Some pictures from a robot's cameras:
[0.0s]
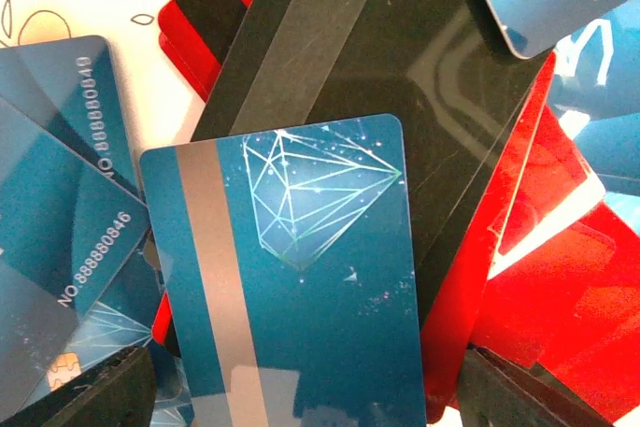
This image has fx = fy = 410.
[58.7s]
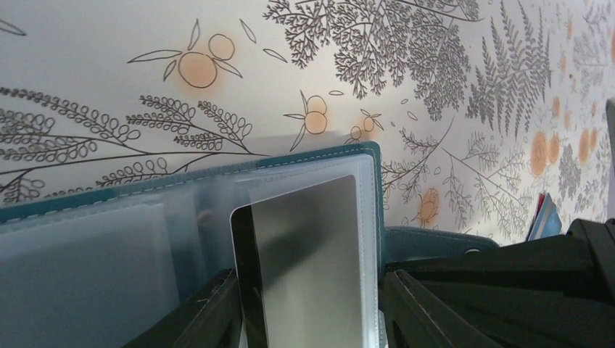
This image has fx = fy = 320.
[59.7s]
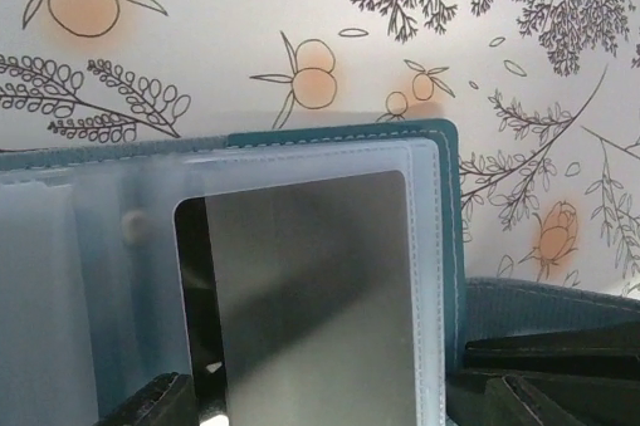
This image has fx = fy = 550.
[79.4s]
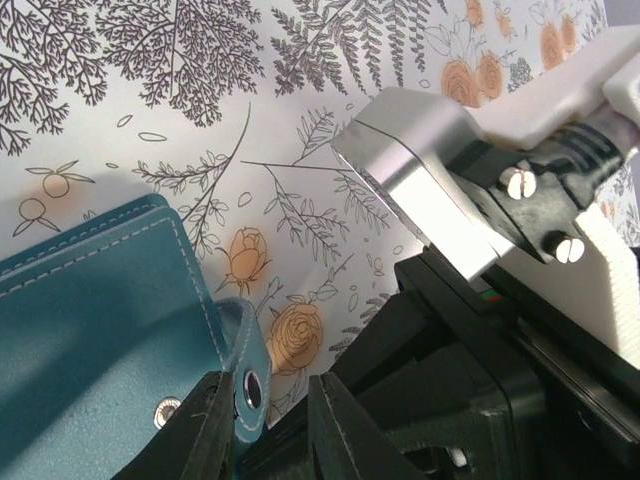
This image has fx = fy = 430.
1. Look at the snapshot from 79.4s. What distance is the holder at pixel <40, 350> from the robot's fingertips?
About 0.053 meters.
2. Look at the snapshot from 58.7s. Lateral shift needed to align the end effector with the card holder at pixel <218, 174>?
Left by 0.030 meters.
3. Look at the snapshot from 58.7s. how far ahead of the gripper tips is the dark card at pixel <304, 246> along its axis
About 0.015 meters.
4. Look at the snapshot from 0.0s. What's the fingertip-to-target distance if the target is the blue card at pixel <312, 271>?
About 0.028 meters.
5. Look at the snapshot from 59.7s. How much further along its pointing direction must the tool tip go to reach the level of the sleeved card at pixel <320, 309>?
About 0.022 meters.
